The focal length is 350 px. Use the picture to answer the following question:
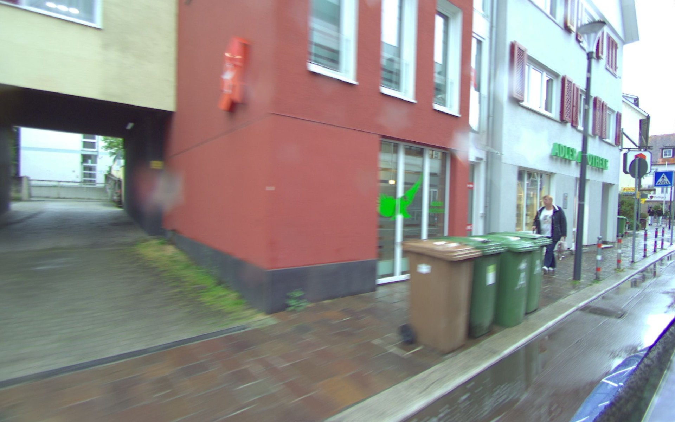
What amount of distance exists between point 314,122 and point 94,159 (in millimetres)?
43267

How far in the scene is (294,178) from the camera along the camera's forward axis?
4684mm

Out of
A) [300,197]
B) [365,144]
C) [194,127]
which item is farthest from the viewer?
[194,127]

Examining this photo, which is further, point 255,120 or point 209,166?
point 209,166

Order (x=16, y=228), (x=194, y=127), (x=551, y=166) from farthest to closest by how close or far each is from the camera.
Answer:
(x=16, y=228), (x=551, y=166), (x=194, y=127)

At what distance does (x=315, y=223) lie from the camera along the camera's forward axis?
4906 mm

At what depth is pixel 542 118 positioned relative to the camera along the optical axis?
30.5ft

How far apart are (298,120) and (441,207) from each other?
12.4ft

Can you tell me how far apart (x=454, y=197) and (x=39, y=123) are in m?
15.8

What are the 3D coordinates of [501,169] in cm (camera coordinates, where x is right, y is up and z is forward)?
(390, 83, 811)

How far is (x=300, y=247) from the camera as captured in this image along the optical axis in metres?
4.76

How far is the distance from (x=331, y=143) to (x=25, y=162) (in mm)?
42535

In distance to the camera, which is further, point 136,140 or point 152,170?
point 136,140

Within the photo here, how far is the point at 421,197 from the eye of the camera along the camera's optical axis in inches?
262

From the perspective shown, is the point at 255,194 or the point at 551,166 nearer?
the point at 255,194

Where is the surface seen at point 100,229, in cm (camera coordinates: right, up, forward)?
(-735, -67, 1102)

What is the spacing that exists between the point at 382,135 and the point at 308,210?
2.00m

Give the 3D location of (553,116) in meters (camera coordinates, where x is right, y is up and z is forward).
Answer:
(6.17, 2.43, 9.76)

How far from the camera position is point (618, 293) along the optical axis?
26.7 meters

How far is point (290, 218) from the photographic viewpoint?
4649 mm

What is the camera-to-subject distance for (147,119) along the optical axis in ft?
33.8

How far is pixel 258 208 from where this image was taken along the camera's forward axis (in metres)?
4.75

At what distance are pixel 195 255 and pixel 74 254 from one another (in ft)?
9.23
